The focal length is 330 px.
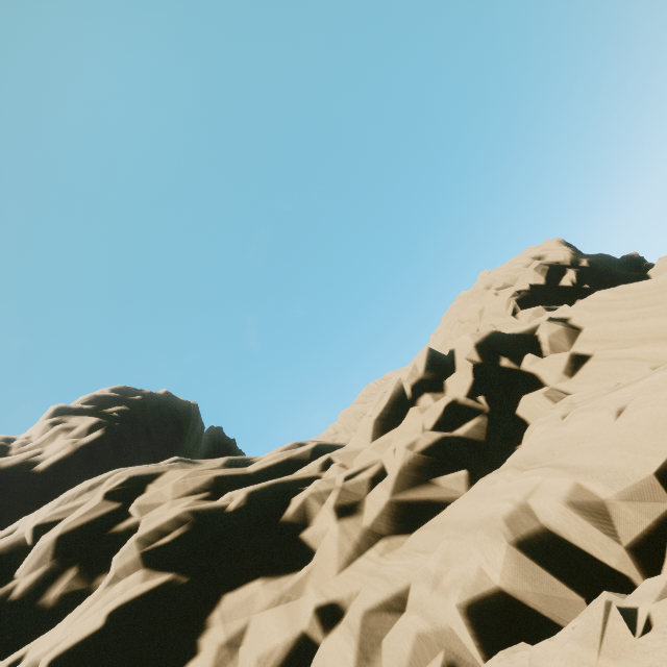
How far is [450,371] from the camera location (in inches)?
514

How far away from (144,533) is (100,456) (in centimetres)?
2509

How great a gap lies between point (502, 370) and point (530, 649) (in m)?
9.19

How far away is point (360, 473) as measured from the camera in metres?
10.1

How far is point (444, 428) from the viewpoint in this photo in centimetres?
1109

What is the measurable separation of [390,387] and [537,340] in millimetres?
5793

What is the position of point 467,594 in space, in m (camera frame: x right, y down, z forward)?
(2.16, 4.21, 5.38)

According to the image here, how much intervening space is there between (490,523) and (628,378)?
660 cm

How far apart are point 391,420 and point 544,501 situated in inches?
288

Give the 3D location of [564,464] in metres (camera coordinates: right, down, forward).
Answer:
(4.49, 2.55, 6.49)

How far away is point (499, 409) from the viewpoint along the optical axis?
11586 mm

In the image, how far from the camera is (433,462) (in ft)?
31.8

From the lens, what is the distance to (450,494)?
8.93 metres

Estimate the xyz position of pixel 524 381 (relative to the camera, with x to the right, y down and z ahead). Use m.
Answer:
(6.80, 1.72, 11.85)

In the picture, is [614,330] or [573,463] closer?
[573,463]

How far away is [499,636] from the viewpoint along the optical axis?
17.0ft

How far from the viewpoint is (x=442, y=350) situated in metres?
21.4

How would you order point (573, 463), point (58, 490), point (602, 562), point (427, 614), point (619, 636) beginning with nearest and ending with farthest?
point (619, 636) → point (602, 562) → point (427, 614) → point (573, 463) → point (58, 490)

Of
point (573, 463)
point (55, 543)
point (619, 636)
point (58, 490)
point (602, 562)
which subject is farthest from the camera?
point (58, 490)

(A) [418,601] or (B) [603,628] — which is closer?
(B) [603,628]

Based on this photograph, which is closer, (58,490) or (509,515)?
(509,515)

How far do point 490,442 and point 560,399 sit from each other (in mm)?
2544

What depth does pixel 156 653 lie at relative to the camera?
7941 mm
